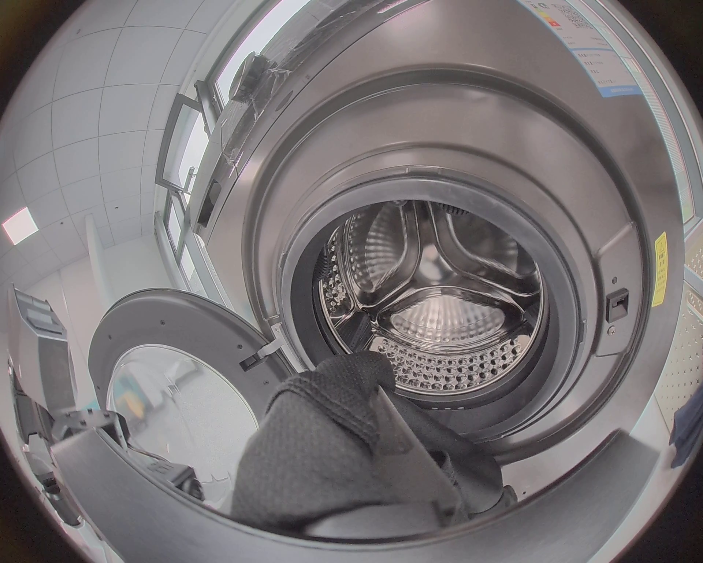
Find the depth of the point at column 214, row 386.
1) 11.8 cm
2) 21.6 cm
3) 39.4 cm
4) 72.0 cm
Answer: 2
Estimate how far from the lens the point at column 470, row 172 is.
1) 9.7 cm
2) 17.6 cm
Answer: 1
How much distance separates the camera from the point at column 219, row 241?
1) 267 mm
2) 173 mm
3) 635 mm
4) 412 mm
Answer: 1
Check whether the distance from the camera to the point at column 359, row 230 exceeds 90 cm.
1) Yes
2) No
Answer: 2
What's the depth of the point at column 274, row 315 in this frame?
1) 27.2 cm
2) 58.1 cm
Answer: 1
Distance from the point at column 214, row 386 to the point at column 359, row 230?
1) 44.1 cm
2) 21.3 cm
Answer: 1
